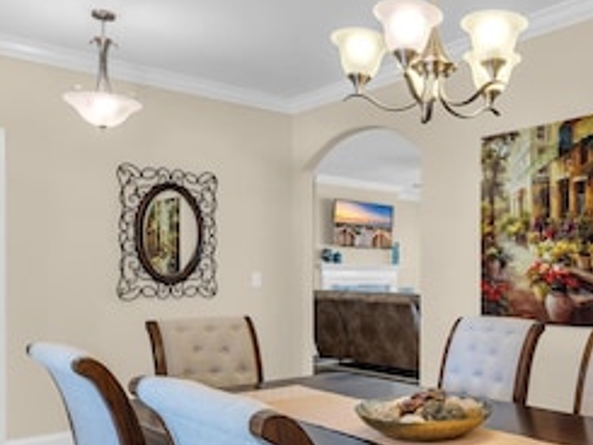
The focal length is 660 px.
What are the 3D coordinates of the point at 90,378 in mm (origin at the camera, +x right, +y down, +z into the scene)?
(-456, 370, 1647)

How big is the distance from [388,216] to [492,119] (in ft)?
24.3

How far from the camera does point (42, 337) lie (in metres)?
4.80

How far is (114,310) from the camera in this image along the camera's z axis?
16.5 ft

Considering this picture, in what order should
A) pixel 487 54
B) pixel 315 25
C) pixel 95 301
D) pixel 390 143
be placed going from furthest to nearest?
pixel 390 143
pixel 95 301
pixel 315 25
pixel 487 54

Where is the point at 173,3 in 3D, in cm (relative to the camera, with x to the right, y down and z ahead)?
(-60, -116, 394)

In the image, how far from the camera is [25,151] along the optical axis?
4808mm

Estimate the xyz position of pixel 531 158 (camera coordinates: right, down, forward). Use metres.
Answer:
(1.34, -0.37, 3.63)

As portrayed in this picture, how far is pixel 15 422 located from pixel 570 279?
3603 millimetres

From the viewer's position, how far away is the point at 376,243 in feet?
36.1

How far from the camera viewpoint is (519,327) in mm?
2550

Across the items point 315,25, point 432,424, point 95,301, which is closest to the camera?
point 432,424

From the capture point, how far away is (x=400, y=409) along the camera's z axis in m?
1.87

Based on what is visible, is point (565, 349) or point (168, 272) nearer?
point (565, 349)

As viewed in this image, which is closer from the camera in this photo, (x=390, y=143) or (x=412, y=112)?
(x=412, y=112)

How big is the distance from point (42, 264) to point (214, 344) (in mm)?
1987

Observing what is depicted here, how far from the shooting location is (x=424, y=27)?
2.01 meters

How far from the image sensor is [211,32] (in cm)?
436

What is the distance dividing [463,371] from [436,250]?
160cm

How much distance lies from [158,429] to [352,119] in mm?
3543

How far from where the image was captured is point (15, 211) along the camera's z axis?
187 inches

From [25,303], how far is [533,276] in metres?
3.25
